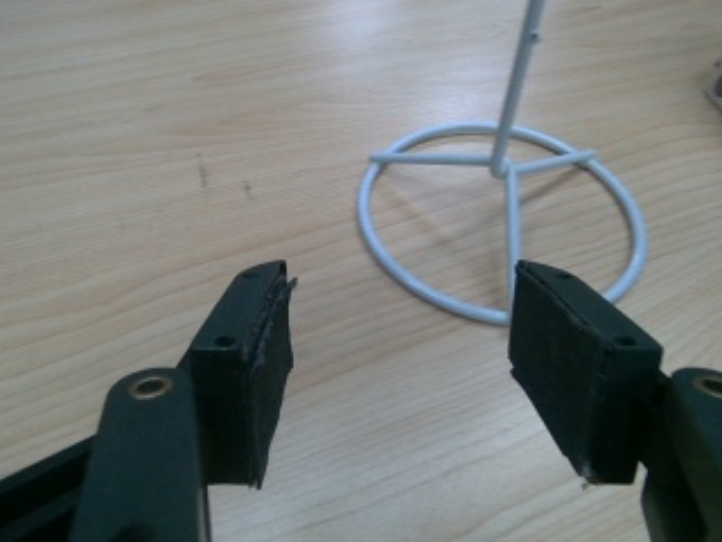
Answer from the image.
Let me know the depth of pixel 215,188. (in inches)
Approximately 9.9 in
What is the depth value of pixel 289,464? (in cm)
Approximately 16.7 cm
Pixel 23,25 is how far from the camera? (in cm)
Approximately 36.5 cm
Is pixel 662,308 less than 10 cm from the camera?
No
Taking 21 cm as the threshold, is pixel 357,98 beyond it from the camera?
Yes
